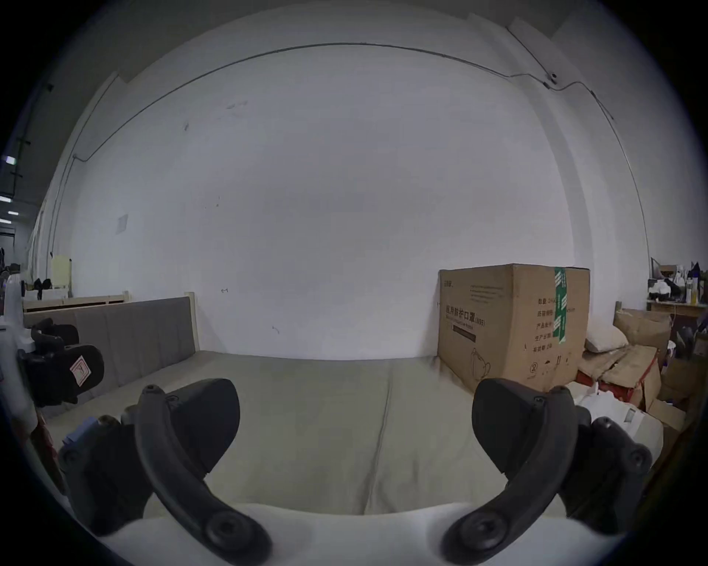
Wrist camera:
Operator: Could you estimate how far the surface at [376, 276] is from the camera?
Robot: 1117 mm
Operator: I'd like to know which is nearer the camera: the surface at [325, 293] or the surface at [308, 464].
Robot: The surface at [308, 464]
Operator: Report the depth value at the surface at [217, 224].
Robot: 1098 mm
Operator: Give me the depth of the surface at [462, 137].
Robot: 1074 mm
Operator: What is the distance between the surface at [217, 224] and the surface at [376, 276], measured point to point?
Robot: 1028 mm
